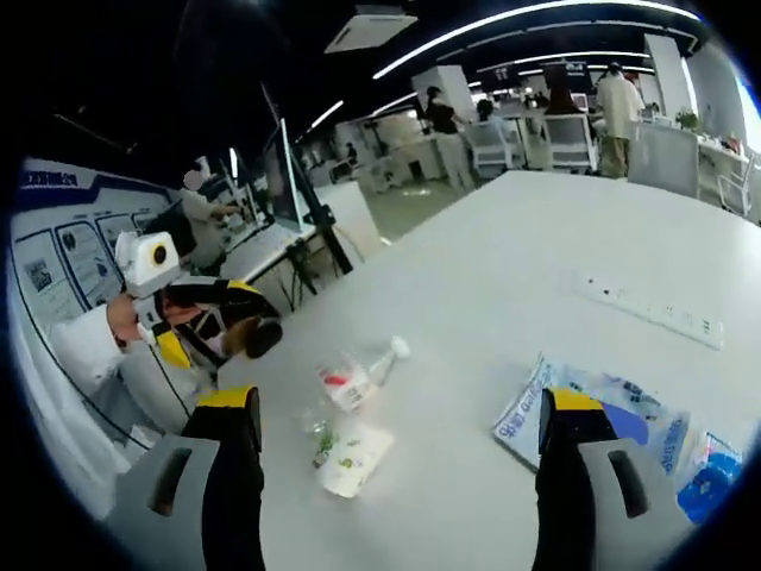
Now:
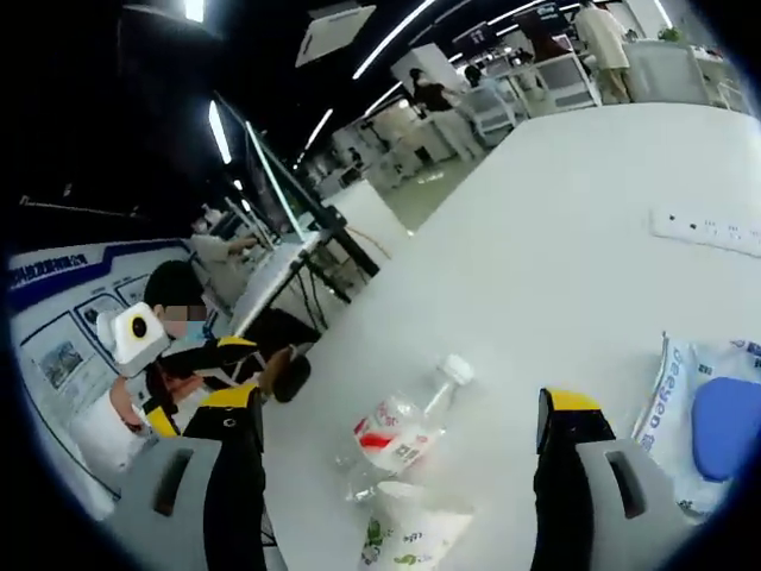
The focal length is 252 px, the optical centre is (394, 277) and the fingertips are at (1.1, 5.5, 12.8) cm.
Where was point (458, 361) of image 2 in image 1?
[399, 341]
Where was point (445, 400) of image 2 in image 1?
[386, 364]
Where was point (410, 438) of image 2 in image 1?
[359, 383]
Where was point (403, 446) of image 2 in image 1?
[353, 389]
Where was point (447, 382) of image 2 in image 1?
[389, 354]
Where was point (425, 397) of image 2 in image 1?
[372, 361]
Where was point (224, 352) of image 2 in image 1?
[231, 294]
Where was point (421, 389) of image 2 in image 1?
[371, 354]
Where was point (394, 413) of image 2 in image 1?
[351, 364]
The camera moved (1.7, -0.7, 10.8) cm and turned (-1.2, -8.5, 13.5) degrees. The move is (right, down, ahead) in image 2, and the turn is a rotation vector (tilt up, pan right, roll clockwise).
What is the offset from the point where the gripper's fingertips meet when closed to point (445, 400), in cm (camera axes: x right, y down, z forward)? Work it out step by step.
Same point in image 1: (386, 364)
Lens distortion: too large to triangulate
Estimated depth ~ 18.9 cm
Right of the camera ~ 4.2 cm
Down from the camera ~ 10.2 cm
From the fingertips = (right, down, depth) - fingertips = (4.2, 10.2, 18.9) - (1.1, 5.5, 12.8) = (3.1, 4.7, 6.1) cm
Between the fingers? no
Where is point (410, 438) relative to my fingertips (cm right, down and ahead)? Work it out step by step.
Same point in image 1: (359, 383)
Lens distortion: too large to triangulate
Estimated depth ~ 16.7 cm
Right of the camera ~ 1.2 cm
Down from the camera ~ 12.5 cm
From the fingertips = (right, down, depth) - fingertips = (1.2, 12.5, 16.7) - (1.1, 5.5, 12.8) = (0.1, 7.0, 3.9) cm
Between the fingers? no
